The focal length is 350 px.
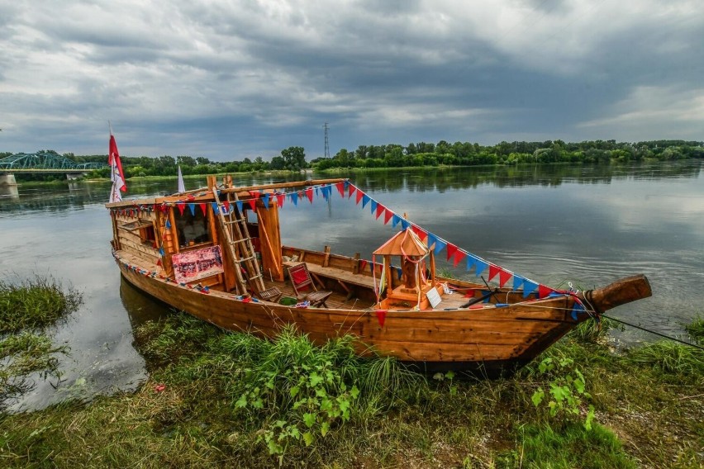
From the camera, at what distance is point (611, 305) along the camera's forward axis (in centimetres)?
427

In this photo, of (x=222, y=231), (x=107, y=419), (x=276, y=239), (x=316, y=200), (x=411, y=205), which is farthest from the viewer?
(x=316, y=200)

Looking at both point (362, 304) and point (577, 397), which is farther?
point (362, 304)

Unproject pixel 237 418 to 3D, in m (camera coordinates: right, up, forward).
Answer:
(-1.66, -2.67, 5.10)

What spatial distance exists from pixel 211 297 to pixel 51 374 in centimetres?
360

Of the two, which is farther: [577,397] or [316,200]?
[316,200]

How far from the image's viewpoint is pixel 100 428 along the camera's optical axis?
4.92m

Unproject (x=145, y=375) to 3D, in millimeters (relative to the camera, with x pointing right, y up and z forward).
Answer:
(-4080, -2788, 6949)

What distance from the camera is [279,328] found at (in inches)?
249

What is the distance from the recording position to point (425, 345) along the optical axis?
525 centimetres

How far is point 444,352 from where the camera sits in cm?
523

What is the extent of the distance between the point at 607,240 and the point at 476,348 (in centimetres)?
1584

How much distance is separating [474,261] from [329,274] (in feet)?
13.7

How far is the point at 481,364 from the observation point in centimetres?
523

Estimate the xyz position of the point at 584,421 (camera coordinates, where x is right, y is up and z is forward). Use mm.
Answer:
(3012, -2423, 4547)

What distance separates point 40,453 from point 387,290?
509 centimetres

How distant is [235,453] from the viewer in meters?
4.43

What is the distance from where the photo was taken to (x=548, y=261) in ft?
45.2

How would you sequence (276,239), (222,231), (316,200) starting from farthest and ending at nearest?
1. (316,200)
2. (276,239)
3. (222,231)

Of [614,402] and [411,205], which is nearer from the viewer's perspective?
[614,402]

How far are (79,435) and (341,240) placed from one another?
583 inches

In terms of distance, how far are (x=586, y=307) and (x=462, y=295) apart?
2.21 meters

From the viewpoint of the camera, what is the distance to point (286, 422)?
4.67 metres
